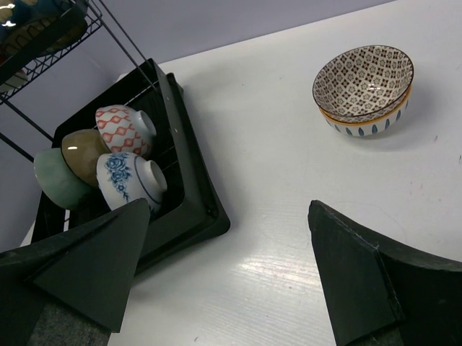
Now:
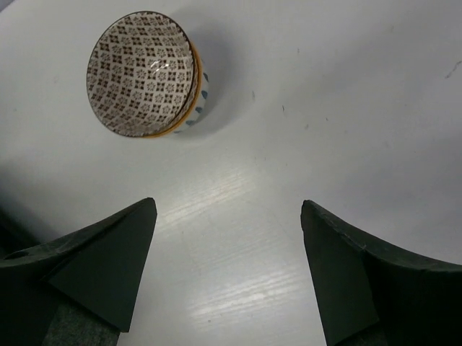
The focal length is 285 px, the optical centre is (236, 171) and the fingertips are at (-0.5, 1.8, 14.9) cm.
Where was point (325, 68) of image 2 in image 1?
out of view
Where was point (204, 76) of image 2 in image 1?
[406, 103]
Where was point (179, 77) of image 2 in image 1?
[380, 101]
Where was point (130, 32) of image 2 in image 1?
[366, 57]
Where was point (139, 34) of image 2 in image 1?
[371, 61]
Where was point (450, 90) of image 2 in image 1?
out of view
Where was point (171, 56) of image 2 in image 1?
[383, 86]
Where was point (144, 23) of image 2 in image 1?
[381, 54]
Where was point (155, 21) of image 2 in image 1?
[391, 55]
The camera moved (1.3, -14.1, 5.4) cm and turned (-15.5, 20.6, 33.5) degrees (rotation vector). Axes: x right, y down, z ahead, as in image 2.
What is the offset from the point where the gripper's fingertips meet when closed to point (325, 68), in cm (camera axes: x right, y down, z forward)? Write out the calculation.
In image 1: out of view, so can't triangulate
Estimated depth ≈ 27.8 cm
Right of the camera = (x - centre x) * depth / focal length = (325 - 236) * 27.8 / 285 = 8.7 cm
Down from the camera = (y - centre y) * depth / focal length = (68 - 171) * 27.8 / 285 = -10.0 cm
From the fingertips = (right, down, depth) - fingertips = (8.7, -10.0, 27.8) - (-0.5, 1.8, 14.9) = (9.2, -11.8, 12.9) cm
Between the fingers? no
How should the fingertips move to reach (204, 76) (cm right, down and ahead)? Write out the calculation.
In image 1: (406, 103)
Lens distortion: small
Corrected for the turn = (406, 103) rotated by (15.5, -20.6, -33.5) degrees = (219, -30)
Disparity in y = -30 - 76 = -106 px
Pixels from centre = -30 - 171 = -201 px
Depth = (focal length * move down - pixels from centre * move ahead) / disparity = (285 * (-14.1) - (-201) * 5.4) / (-106) = (-4018.5 - (-1085.4)) / (-106) = -2933.1 / (-106) = 27.7 cm
Right of the camera = (x - centre x) * depth / focal length = (204 - 236) * 27.7 / 285 = -3.1 cm
Down from the camera = (y - centre y) * depth / focal length = (76 - 171) * 27.7 / 285 = -9.2 cm
From the fingertips = (right, down, depth) - fingertips = (-3.1, -9.2, 27.7) - (-0.5, 1.8, 14.9) = (-2.6, -11.0, 12.8) cm
Between the fingers? no
